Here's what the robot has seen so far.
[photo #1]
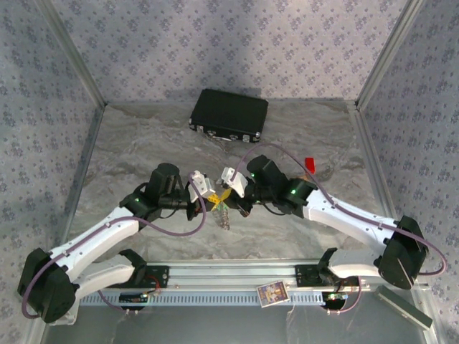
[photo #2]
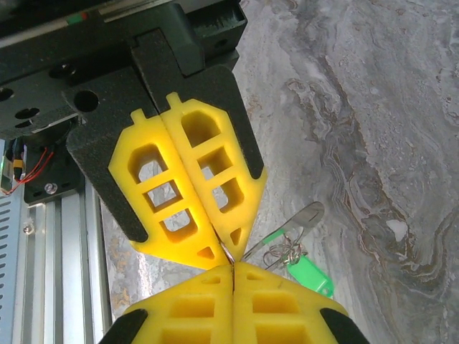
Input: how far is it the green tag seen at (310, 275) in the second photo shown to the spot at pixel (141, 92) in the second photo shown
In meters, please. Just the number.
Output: 0.243
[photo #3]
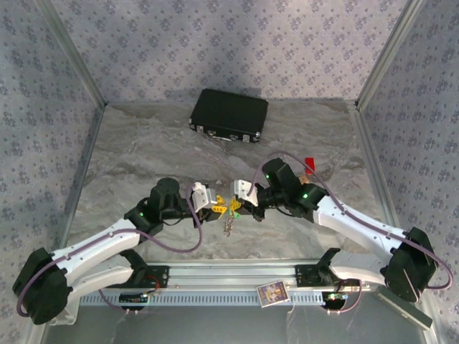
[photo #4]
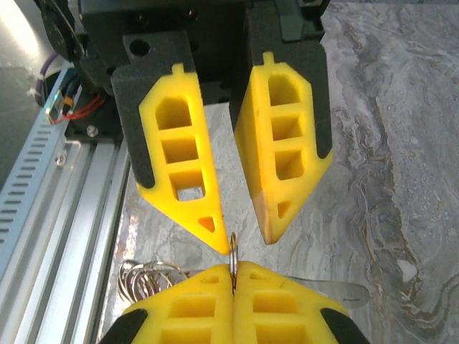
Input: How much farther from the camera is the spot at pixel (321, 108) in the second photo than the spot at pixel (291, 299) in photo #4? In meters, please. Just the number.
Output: 0.281
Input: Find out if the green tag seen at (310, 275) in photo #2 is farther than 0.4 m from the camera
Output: Nope
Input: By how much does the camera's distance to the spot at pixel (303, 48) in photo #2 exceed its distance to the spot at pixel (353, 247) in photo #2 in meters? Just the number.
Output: 0.133
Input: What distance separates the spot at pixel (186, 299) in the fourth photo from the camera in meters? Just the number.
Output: 0.071
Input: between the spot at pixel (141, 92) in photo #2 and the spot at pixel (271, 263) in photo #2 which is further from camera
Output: spot at pixel (271, 263) in photo #2
